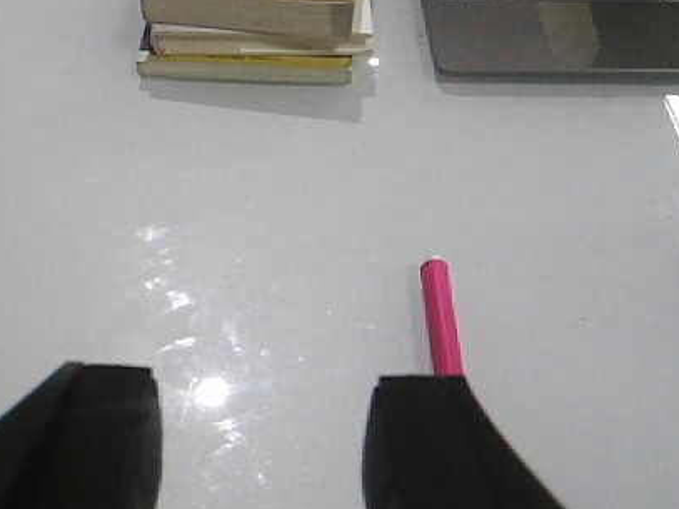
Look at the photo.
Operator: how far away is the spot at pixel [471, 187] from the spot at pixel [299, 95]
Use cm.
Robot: 14.0
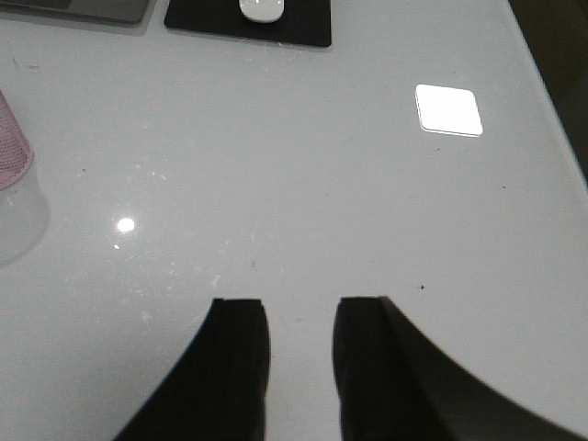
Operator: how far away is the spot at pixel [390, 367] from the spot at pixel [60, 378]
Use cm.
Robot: 31.4
